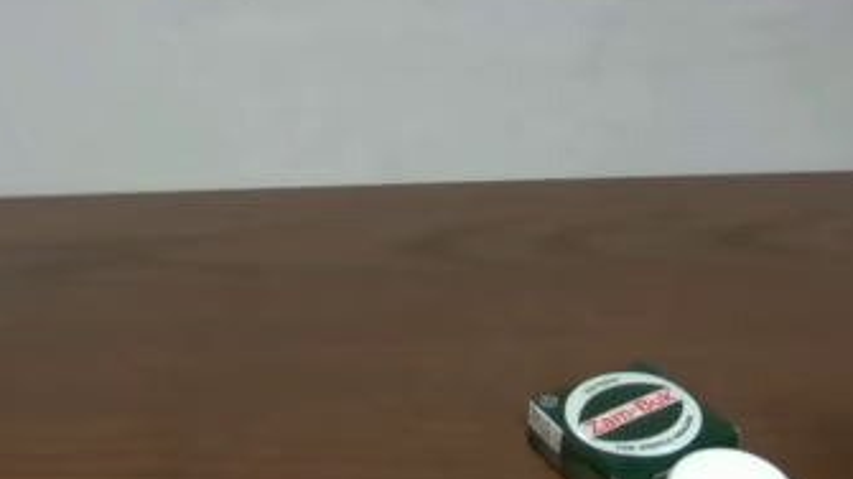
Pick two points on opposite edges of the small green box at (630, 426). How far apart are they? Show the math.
Physical span ~ 6.3 cm
Edges: (565, 477), (682, 387)
Apparent span = sqrt((682 - 565)**2 + (477 - 387)**2) = 148 px
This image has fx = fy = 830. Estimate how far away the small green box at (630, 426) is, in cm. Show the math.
Distance = focal length * physical span / apparent span = 830 * 6.3 / 148 = 35.3 cm
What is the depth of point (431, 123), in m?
0.608
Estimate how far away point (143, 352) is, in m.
0.448
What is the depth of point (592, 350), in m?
0.431
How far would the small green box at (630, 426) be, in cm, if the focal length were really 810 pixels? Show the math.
Distance = focal length * physical span / apparent span = 810 * 6.3 / 148 = 34.5 cm
